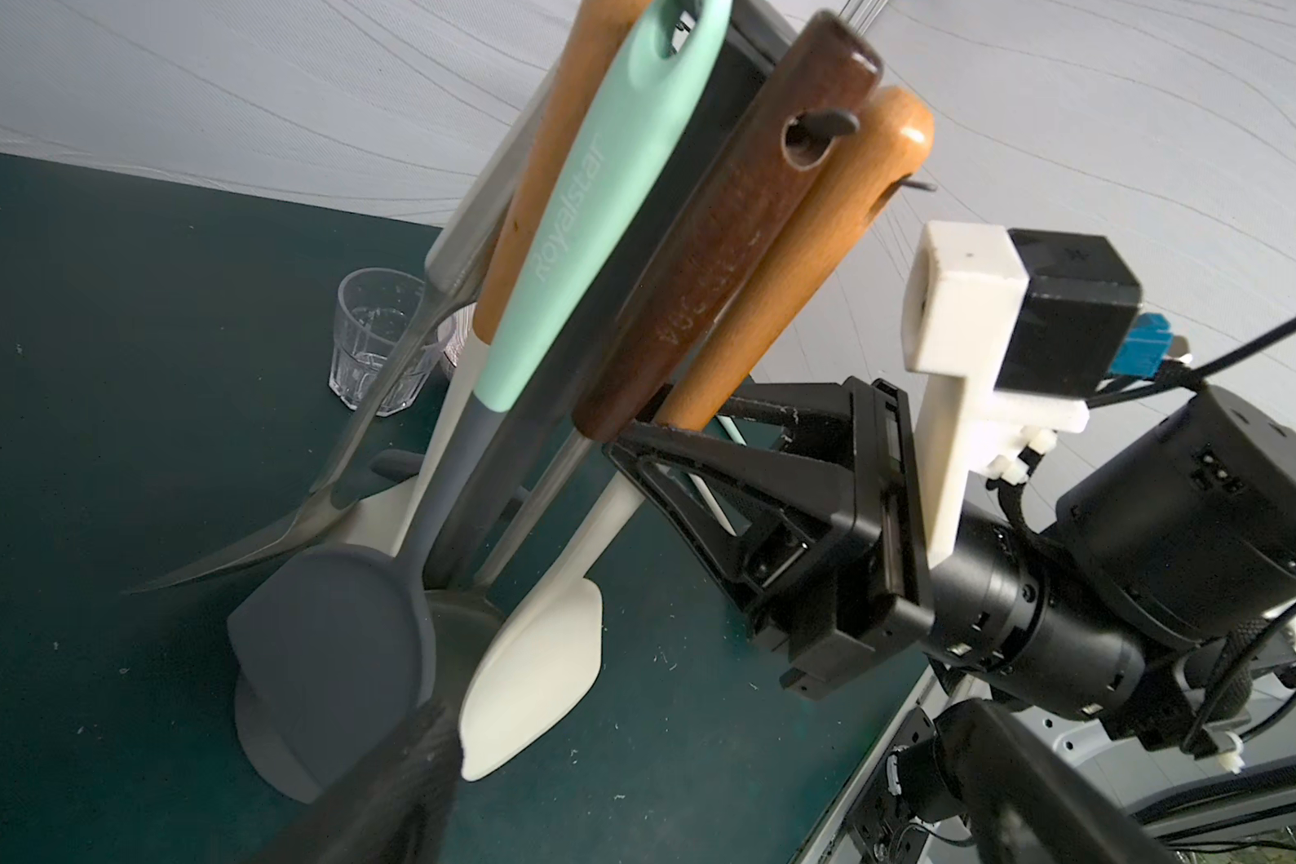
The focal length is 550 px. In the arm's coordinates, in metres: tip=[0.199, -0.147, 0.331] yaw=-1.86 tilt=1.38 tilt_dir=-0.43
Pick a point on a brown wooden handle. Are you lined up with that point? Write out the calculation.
Brown wooden handle: at (749, 192)
Going straight down, the gripper lands: below the picture
Gap right in the picture ≈ -0.027 m
Gap up in the picture ≈ 0.074 m
Picture right, in the arm's axes = (cos(yaw), sin(yaw)) = (cos(-1.86), sin(-1.86)) = (-0.285, -0.958)
Picture up, in the arm's axes = (-sin(yaw), cos(yaw)) = (0.958, -0.285)
Move = gap right × picture right + gap up × picture up = -0.027 × (-0.285, -0.958) + 0.074 × (0.958, -0.285) = (0.079, 0.005) m
Goal = tip + move = (0.199, -0.147) + (0.079, 0.005) = (0.278, -0.142) m
Distance to move = √(0.079² + 0.005²) = 0.079 m
Lined up (within 0.02 m)? 0.079 ≥ 0.02, so no
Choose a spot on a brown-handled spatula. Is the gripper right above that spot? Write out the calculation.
Brown-handled spatula: at (700, 264)
Going straight down, the gripper lands: below the picture
Gap right in the picture ≈ -0.027 m
Gap up in the picture ≈ 0.074 m
Picture right, in the arm's axes = (cos(yaw), sin(yaw)) = (cos(-1.86), sin(-1.86)) = (-0.285, -0.958)
Picture up, in the arm's axes = (-sin(yaw), cos(yaw)) = (0.958, -0.285)
Move = gap right × picture right + gap up × picture up = -0.027 × (-0.285, -0.958) + 0.074 × (0.958, -0.285) = (0.079, 0.005) m
Goal = tip + move = (0.199, -0.147) + (0.079, 0.005) = (0.278, -0.142) m
Distance to move = √(0.079² + 0.005²) = 0.079 m
Lined up (within 0.02 m)? 0.079 ≥ 0.02, so no
